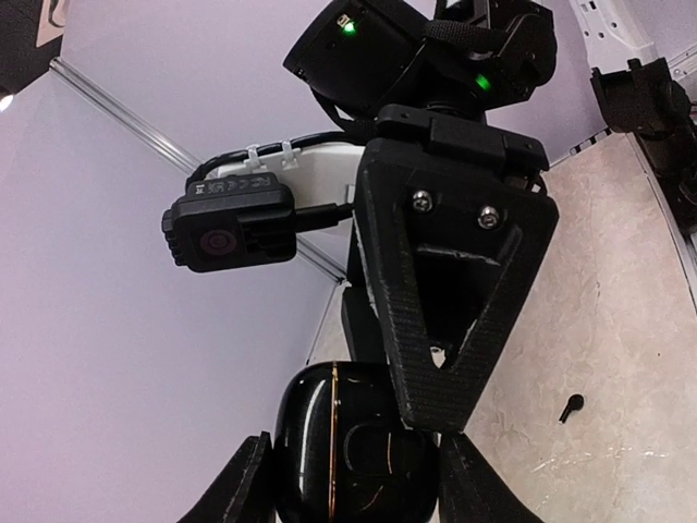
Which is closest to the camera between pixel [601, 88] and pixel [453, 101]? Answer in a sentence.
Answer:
It's pixel [453, 101].
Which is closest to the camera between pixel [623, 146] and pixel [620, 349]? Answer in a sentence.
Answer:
It's pixel [620, 349].
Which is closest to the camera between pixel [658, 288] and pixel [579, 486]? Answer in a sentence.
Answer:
It's pixel [579, 486].
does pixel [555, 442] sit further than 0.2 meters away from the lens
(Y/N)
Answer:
Y
